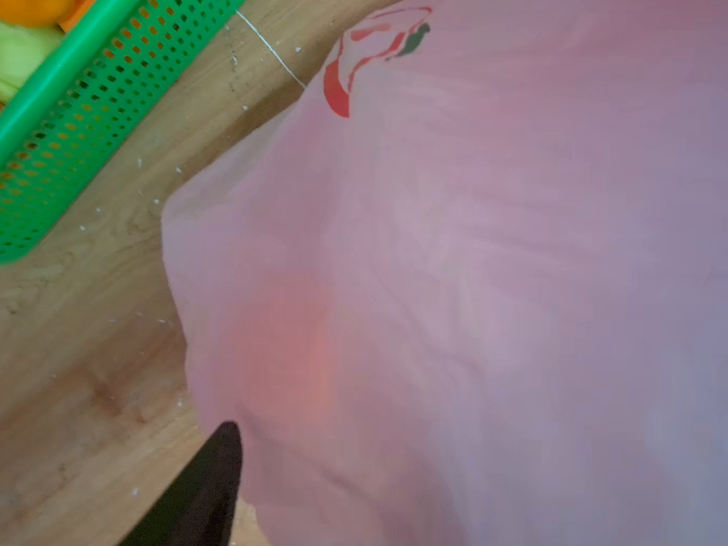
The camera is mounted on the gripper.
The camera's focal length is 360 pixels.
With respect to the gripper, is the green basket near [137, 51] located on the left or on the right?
I'd say left.
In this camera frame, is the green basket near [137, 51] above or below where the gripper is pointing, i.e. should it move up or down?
Move the hand up.
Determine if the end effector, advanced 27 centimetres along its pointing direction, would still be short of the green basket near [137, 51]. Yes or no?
No.
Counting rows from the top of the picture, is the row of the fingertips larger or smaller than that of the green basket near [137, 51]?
The row number is larger for the fingertips.
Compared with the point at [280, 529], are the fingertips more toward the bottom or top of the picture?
The fingertips are closer to the top edge than the point at [280, 529].
